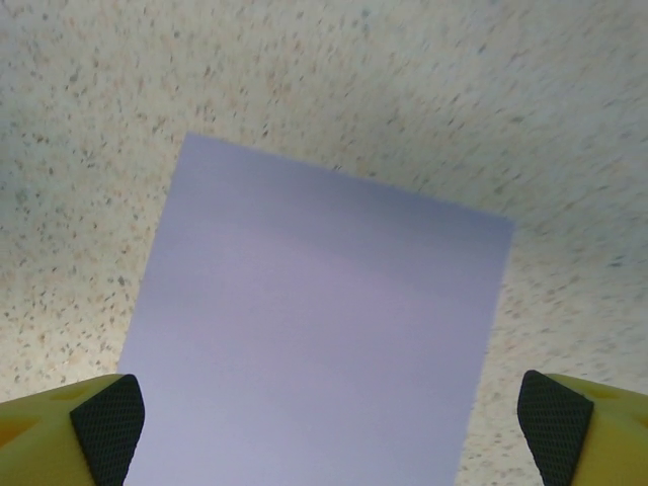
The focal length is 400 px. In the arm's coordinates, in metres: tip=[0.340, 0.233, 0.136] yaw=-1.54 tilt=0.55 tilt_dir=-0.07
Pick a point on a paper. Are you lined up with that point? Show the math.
Paper: pixel (307, 341)
Spot straight below the gripper: (317, 329)
Offset right in the image ~ -0.005 m
Offset up in the image ~ -0.007 m
Image right, in the arm's axes = (cos(yaw), sin(yaw)) = (cos(-1.54), sin(-1.54)) = (0.031, -1.000)
Image up, in the arm's axes = (-sin(yaw), cos(yaw)) = (1.000, 0.031)
Move = offset right * image right + offset up * image up = -0.005 * (0.031, -1.000) + (-0.007) * (1.000, 0.031) = (-0.007, 0.005) m
New position = tip + move = (0.340, 0.233) + (-0.007, 0.005) = (0.333, 0.238) m
Length of the move = sqrt((-0.007)**2 + 0.005**2) = 0.009 m
Lined up (within 0.02 m)? 0.009 < 0.02, so yes
